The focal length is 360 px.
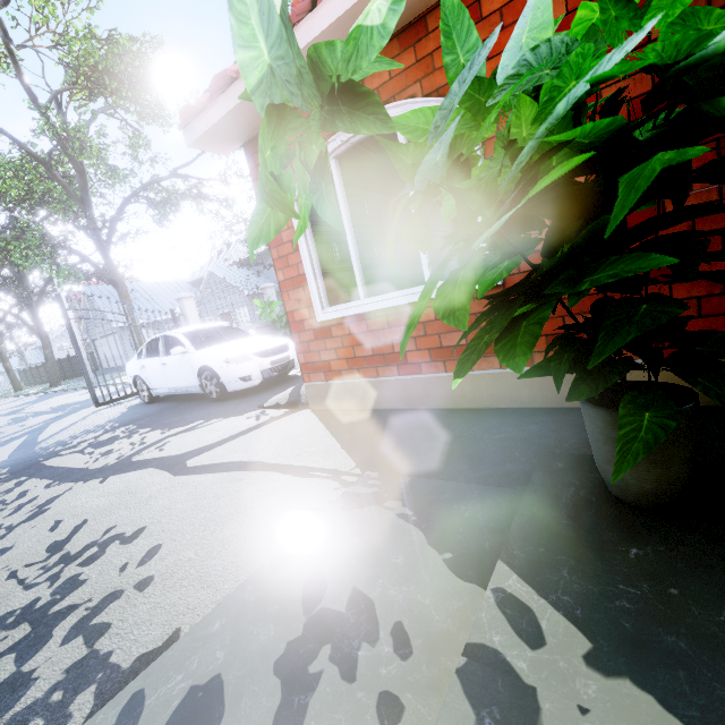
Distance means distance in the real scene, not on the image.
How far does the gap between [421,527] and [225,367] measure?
522cm

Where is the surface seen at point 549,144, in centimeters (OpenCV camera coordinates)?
(53, -62, 103)

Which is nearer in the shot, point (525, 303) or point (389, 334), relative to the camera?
point (525, 303)

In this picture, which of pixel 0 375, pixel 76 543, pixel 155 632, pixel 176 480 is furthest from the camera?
pixel 0 375

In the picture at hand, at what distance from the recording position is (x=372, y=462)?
2.66 metres

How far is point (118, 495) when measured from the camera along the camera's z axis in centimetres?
315

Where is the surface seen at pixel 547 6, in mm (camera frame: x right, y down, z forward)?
(598, -1151, 1171)

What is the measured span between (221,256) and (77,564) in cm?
3324

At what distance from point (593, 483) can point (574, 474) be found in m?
0.08

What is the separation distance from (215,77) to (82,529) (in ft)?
12.7

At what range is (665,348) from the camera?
0.93 m

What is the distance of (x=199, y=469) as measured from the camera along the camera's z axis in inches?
131

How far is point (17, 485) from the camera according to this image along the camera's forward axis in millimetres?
4141

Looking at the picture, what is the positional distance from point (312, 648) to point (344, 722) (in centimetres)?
25

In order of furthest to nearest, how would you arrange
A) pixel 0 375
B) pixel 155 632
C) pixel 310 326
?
pixel 0 375 > pixel 310 326 > pixel 155 632

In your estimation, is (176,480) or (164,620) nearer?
(164,620)

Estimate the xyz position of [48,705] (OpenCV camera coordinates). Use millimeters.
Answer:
(-1136, 1238, 1310)

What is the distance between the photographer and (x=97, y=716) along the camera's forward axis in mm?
1066

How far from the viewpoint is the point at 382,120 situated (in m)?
1.27

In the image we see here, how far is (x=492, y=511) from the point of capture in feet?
5.18

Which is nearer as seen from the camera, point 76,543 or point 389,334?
point 76,543

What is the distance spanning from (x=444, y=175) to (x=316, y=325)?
316 centimetres

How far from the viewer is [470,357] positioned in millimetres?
1014
